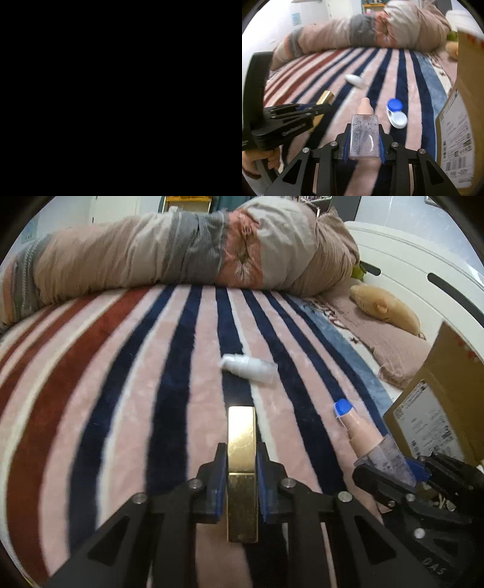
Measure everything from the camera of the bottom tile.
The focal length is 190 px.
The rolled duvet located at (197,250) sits 13.2 in from the camera.
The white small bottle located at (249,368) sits 7.7 in from the camera.
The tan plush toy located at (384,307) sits 13.1 in from the camera.
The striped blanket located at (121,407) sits 5.8 in from the camera.
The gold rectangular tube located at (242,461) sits 4.4 in from the camera.
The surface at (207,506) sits 2.7 in from the camera.
